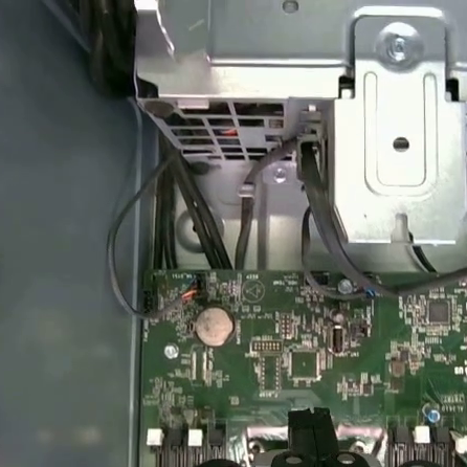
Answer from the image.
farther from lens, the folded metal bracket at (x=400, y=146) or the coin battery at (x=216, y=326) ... coin battery
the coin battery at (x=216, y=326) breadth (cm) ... 2.0
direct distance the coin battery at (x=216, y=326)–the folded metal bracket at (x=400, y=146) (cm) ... 13.0
